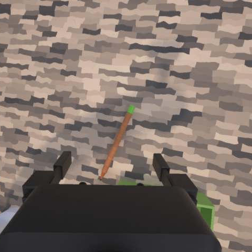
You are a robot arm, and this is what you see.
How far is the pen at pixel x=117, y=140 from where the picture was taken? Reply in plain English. That's 26.6 centimeters.
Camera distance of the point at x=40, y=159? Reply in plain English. Roughly 29.6 centimeters from the viewpoint.
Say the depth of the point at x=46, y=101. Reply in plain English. 29.6 centimeters.
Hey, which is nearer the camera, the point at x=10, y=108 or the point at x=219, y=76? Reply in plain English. The point at x=219, y=76 is in front.
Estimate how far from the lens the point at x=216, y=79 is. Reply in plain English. Roughly 25.5 centimeters from the viewpoint.
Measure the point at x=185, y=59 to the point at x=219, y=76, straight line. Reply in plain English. That's roughly 5.8 centimeters.
